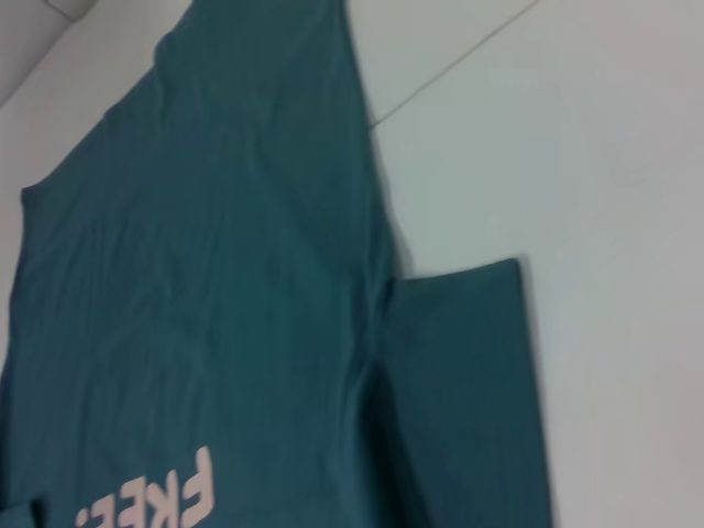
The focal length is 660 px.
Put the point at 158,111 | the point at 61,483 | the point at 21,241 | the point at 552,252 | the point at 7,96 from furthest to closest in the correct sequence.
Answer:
the point at 7,96
the point at 21,241
the point at 158,111
the point at 61,483
the point at 552,252

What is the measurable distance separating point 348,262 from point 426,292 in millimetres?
70

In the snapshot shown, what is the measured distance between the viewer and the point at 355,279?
414 mm

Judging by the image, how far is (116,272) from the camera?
635 millimetres

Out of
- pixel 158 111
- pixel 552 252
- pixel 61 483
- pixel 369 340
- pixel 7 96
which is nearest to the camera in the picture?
pixel 552 252

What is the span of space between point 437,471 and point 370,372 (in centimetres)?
6.9

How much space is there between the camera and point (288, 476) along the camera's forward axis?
1.303 ft

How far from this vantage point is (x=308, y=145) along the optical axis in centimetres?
49.7

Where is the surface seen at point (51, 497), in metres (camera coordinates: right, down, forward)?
(-0.264, 0.199, 0.576)

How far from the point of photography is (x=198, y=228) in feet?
1.845

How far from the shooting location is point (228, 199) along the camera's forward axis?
546 millimetres

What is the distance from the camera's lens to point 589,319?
306mm

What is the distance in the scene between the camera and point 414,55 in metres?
0.453

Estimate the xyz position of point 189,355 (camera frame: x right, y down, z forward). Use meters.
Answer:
(-0.128, 0.068, 0.507)

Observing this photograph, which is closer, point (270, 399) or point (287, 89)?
point (270, 399)

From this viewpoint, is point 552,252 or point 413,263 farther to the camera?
point 413,263

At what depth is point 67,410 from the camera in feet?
1.991

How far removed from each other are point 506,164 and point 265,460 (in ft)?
0.754

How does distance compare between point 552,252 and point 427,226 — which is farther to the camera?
point 427,226

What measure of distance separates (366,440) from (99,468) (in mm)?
290

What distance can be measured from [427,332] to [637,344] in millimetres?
112

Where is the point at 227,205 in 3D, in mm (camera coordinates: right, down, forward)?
(-108, -50, 544)

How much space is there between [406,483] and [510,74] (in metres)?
0.237
